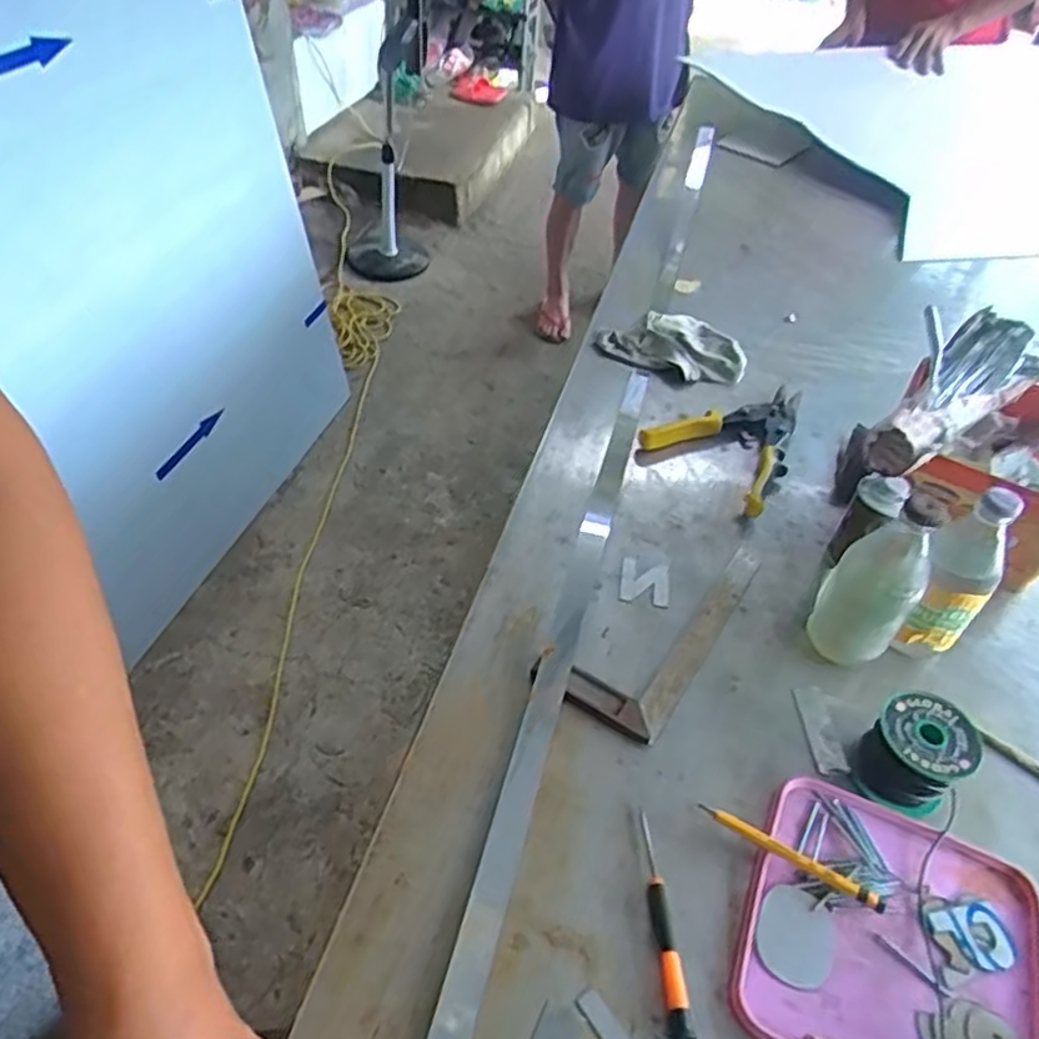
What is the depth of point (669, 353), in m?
0.967
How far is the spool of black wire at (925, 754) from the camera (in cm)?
58.1
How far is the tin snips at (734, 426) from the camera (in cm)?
87.9
